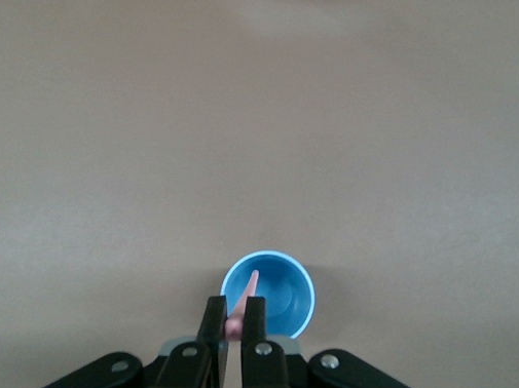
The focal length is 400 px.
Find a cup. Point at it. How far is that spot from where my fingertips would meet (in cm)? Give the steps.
Where the fingertips would meet: pixel (236, 318), depth ≈ 16.4 cm
Cup: pixel (282, 295), depth ≈ 39.1 cm
Ahead = object depth - fingertip depth = 39.1 - 16.4 = 22.7 cm
Right of the fingertips ≈ 3.0 cm
Down from the fingertips ≈ 5.9 cm
Distance = sqrt(ahead^2 + right^2 + down^2) = sqrt(22.7^2 + 3.0^2 + 5.9^2) = 23.6 cm
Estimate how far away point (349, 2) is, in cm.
52.2
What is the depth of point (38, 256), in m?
0.451
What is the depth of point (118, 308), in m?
0.433
